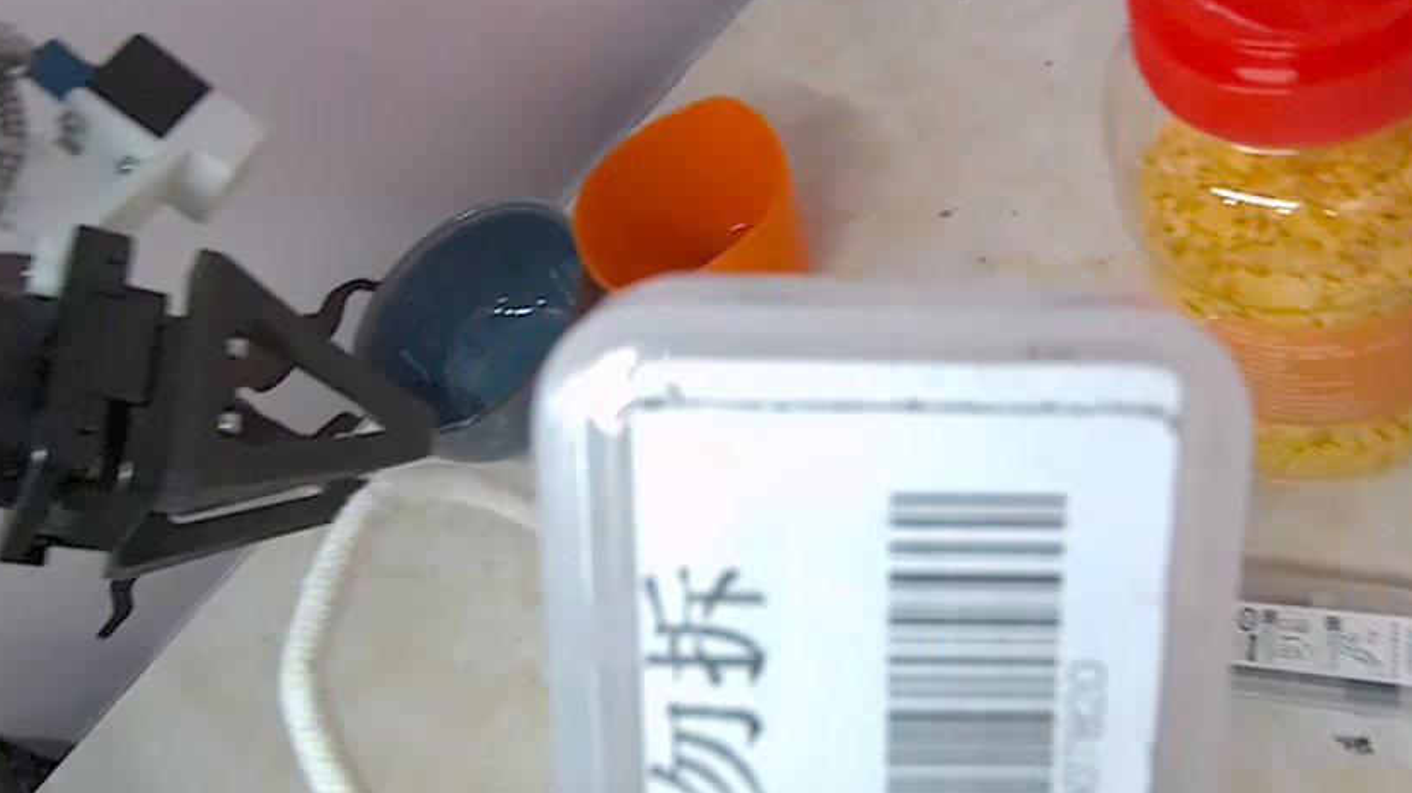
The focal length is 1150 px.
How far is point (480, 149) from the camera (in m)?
0.740
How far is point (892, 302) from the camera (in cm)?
6.9
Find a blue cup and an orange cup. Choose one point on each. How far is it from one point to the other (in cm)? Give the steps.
Blue cup: at (480, 300), depth ≈ 65.6 cm
Orange cup: at (684, 200), depth ≈ 63.0 cm
Gap in the image plane ≈ 13.0 cm
Depth gap = 65.6 − 63.0 = 2.6 cm
Distance = √(gap in the image plane² + depth gap²) = √(13.0² + 2.6²) = 13.3 cm
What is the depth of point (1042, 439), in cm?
6.6
